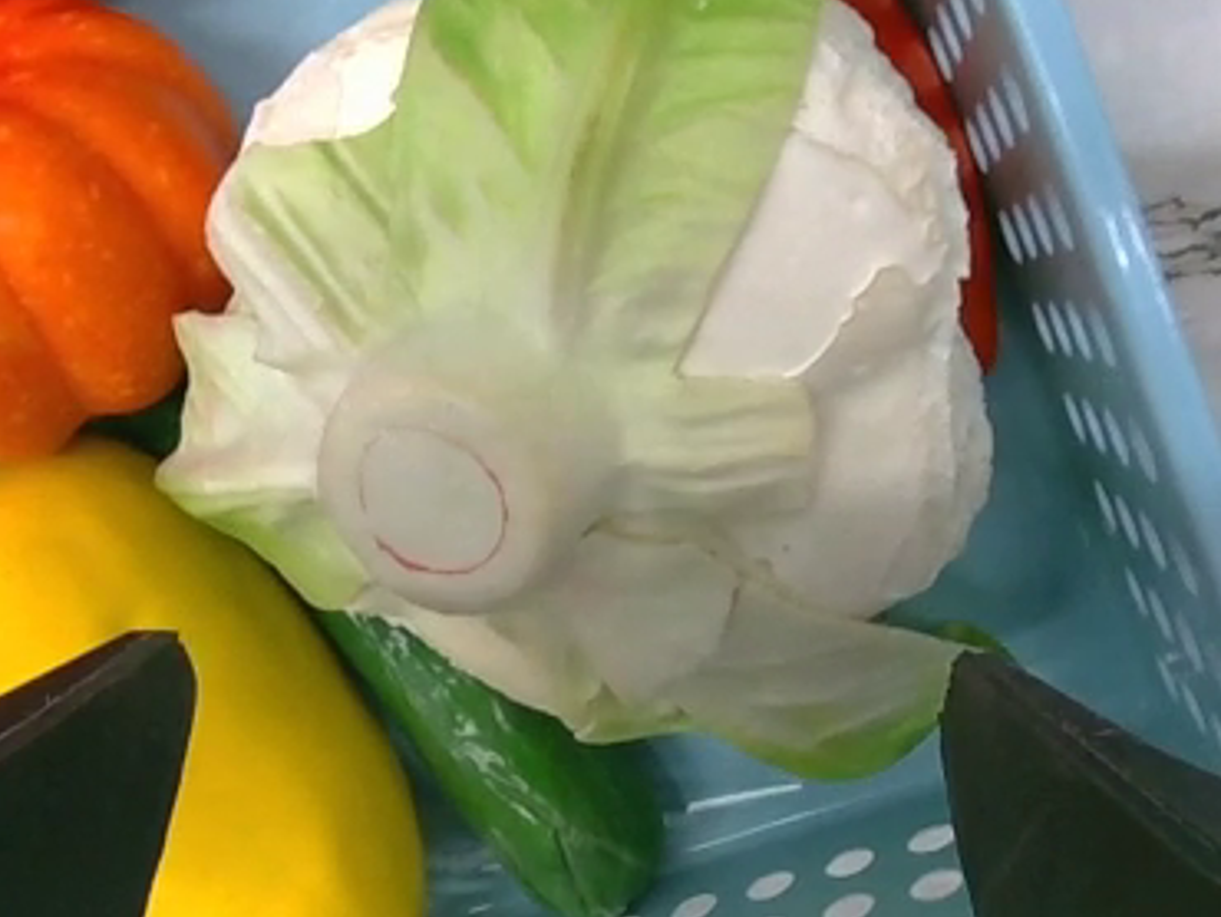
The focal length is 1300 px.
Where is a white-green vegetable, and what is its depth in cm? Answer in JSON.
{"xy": [589, 384], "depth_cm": 14.9}
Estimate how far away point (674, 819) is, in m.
0.25
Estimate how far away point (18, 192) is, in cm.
18.4
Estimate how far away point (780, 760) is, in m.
0.19
